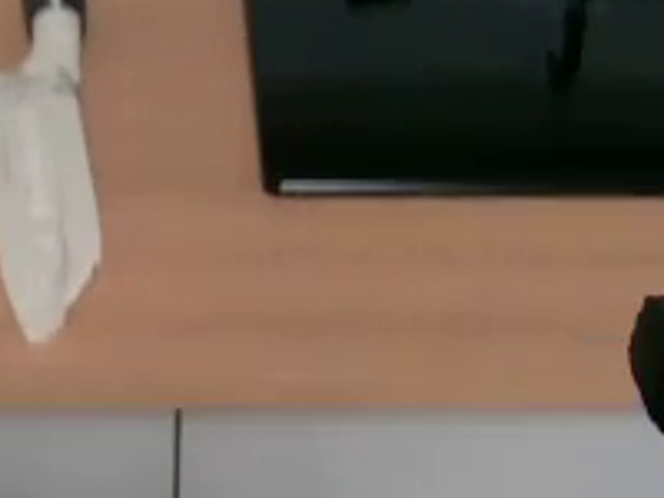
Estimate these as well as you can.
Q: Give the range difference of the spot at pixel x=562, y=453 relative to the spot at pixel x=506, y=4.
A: Close to -125 mm.
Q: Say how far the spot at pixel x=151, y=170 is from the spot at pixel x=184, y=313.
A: It's about 80 mm.
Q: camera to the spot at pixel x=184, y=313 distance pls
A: Roughly 412 mm.
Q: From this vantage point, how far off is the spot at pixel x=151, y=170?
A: 463 mm from the camera.
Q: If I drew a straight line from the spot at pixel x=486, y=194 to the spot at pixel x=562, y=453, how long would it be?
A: It's about 113 mm.
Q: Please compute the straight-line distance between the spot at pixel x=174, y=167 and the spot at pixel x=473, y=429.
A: Just about 166 mm.
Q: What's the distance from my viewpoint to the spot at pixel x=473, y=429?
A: Approximately 446 mm.
